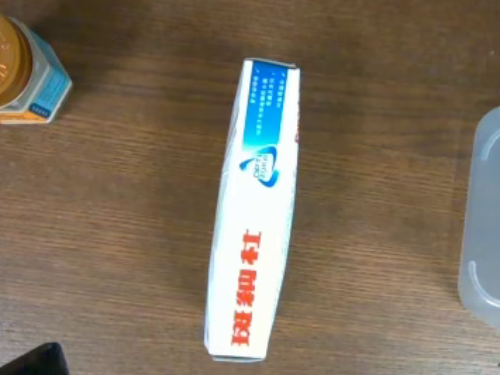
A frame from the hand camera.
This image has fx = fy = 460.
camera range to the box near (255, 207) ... 19 cm
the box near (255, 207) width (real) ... 3 cm
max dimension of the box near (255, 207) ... 12 cm
